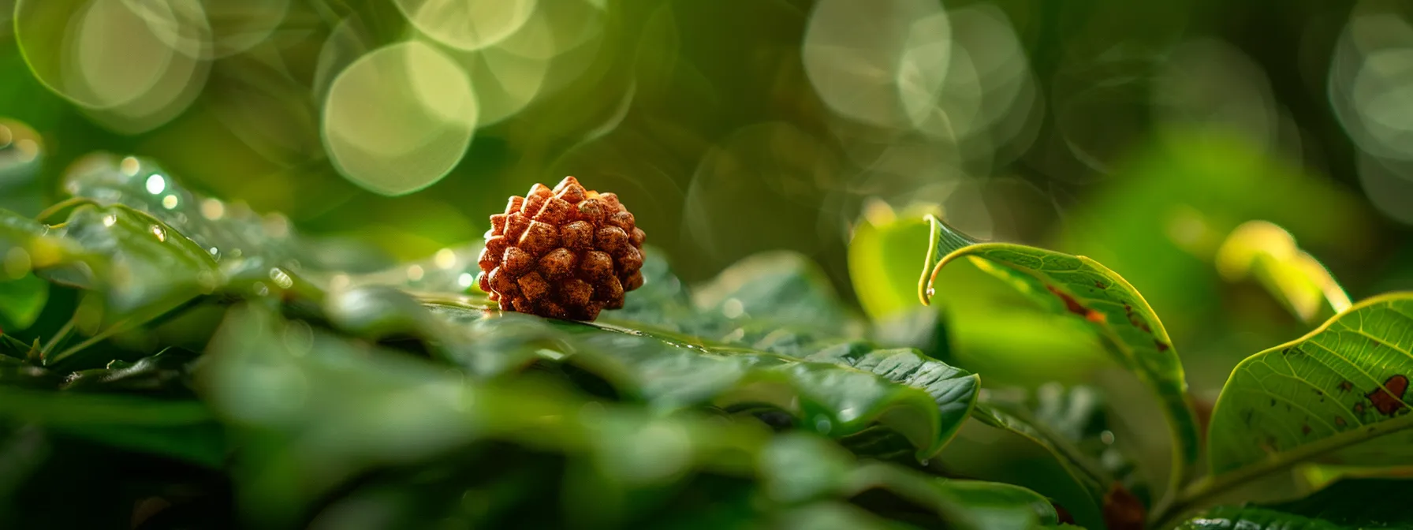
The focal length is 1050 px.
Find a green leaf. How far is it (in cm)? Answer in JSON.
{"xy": [751, 376], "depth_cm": 10.2}
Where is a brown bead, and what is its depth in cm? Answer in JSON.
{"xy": [561, 253], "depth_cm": 15.2}
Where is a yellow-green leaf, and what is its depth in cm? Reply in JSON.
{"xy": [1094, 310], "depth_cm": 13.7}
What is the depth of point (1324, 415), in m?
0.136
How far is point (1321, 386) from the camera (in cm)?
13.2
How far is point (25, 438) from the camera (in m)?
0.103
